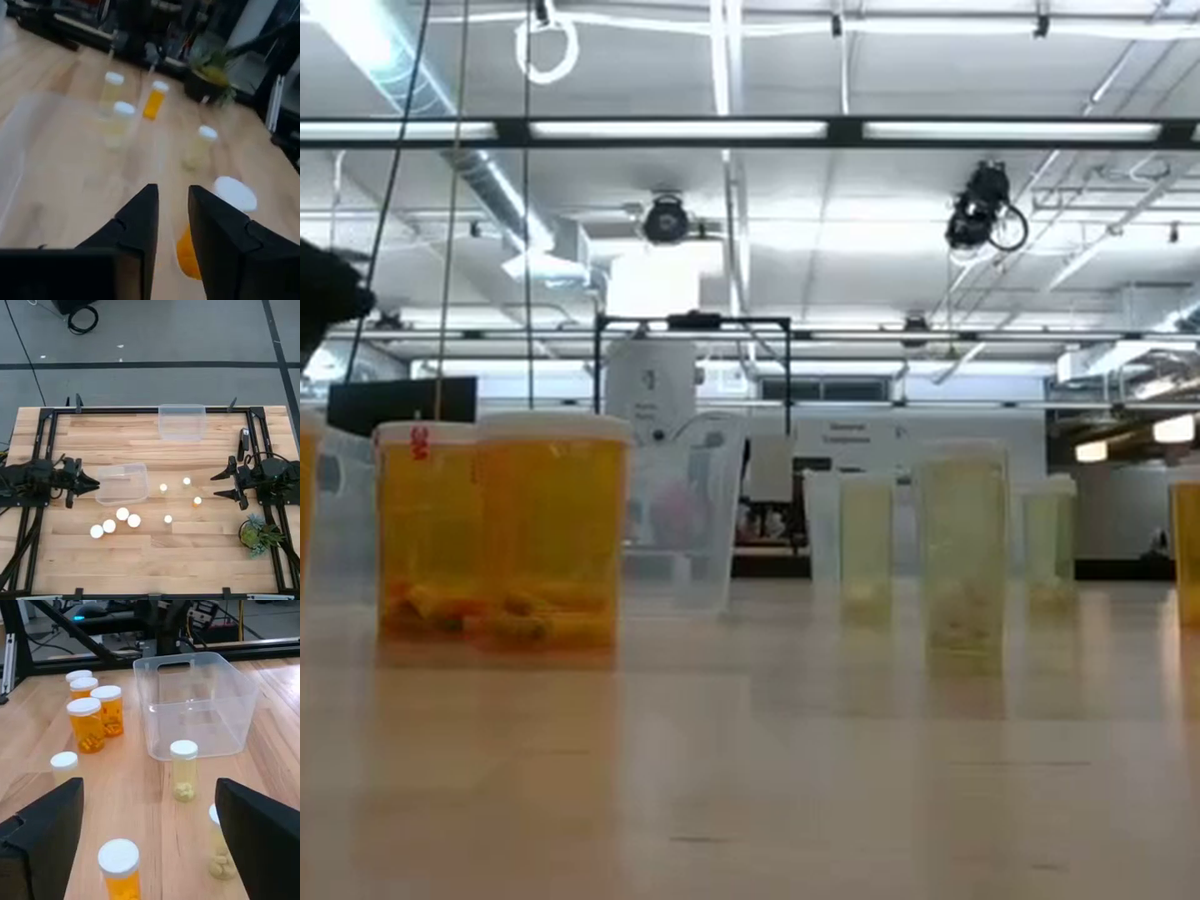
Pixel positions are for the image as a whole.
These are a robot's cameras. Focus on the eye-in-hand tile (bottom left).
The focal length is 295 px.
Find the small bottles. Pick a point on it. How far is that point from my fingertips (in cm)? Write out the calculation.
Where the fingertips would meet: pixel (154, 787), depth ~ 10.9 cm
Small bottles: pixel (183, 769), depth ~ 28.4 cm
Ahead = object depth - fingertip depth = 28.4 - 10.9 = 17.5 cm
Right of the fingertips ~ 4.5 cm
Down from the fingertips ~ 1.3 cm
Distance = sqrt(ahead**2 + right**2 + down**2) = sqrt(17.5**2 + 4.5**2 + 1.3**2) = 18.1 cm
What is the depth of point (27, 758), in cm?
38.6
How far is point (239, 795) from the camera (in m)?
0.089
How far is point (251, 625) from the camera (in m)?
3.563
